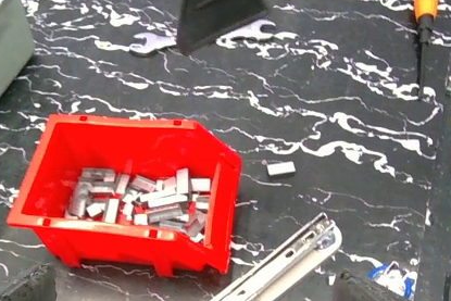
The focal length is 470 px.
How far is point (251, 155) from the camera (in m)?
0.49
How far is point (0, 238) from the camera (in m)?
0.47
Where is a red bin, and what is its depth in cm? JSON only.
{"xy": [148, 148], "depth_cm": 45.0}
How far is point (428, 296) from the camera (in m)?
0.41
